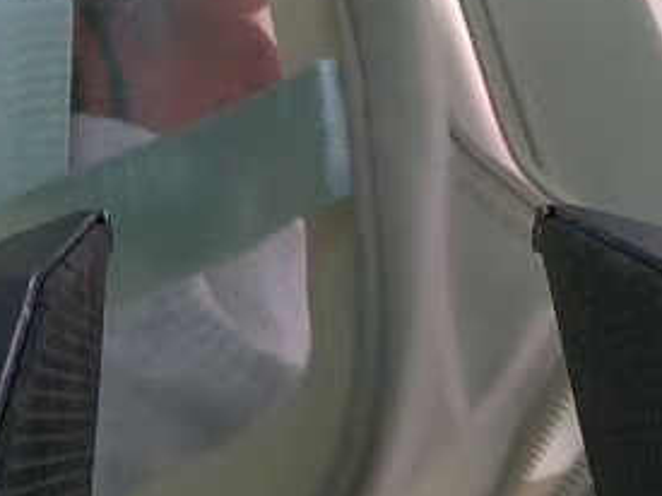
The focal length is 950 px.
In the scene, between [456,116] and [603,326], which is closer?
[603,326]

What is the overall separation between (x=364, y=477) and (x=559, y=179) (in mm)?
52

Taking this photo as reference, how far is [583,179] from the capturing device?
0.14 meters

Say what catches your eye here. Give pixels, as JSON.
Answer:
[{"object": "pouch", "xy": [290, 415]}]

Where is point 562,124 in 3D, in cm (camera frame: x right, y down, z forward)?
(3.4, -1.8, 14.3)

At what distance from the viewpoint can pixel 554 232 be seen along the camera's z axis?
4.27 inches

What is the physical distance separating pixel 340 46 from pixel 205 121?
0.073ft

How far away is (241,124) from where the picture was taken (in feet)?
0.41

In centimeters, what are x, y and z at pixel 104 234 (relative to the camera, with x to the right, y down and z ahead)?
(-2.5, -0.1, 10.5)

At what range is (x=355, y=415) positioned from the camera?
11.3cm

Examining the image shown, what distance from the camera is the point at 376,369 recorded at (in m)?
0.11

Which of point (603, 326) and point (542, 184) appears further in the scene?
point (542, 184)

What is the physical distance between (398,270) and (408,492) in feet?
0.09

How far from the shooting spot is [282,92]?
11.9cm

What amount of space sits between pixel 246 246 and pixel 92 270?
2.7cm

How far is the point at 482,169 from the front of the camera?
132 millimetres

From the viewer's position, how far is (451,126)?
0.419 feet
